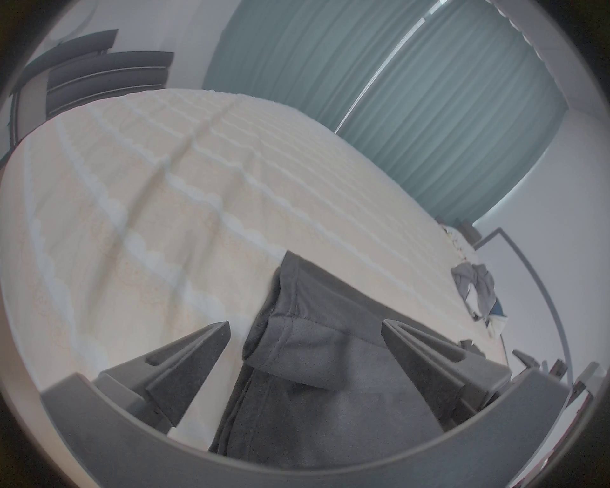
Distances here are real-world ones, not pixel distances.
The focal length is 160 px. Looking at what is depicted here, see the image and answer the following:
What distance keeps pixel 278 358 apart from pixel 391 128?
1631 millimetres

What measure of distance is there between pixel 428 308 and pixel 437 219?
5.528ft

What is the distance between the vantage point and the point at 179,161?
0.511 ft

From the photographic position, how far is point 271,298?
12.5 centimetres

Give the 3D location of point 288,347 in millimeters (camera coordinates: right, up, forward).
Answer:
(-11, -72, 103)

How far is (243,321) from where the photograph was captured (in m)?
0.11

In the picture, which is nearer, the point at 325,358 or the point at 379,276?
the point at 325,358

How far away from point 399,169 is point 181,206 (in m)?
1.64

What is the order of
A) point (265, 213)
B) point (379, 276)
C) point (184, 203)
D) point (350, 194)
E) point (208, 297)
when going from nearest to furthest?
point (208, 297)
point (184, 203)
point (265, 213)
point (379, 276)
point (350, 194)

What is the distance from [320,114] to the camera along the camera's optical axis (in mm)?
1210

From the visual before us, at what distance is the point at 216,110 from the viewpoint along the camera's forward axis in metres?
0.30

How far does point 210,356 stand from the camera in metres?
0.07

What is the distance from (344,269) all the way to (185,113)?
1.328 feet

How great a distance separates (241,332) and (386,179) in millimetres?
1052

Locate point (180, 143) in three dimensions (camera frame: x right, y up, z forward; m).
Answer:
(-0.170, 0.138, 0.173)

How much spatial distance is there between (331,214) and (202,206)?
0.18 metres

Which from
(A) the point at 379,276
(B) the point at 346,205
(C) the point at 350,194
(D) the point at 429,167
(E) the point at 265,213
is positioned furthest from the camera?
(D) the point at 429,167

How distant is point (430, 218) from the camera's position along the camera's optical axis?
3.361ft

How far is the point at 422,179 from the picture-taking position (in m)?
1.26

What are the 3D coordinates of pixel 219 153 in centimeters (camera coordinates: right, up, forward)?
(-12.0, 12.9, 20.2)

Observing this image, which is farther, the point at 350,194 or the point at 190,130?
the point at 350,194

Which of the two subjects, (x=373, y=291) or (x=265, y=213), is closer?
(x=265, y=213)

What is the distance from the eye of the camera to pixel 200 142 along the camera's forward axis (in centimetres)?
19.6
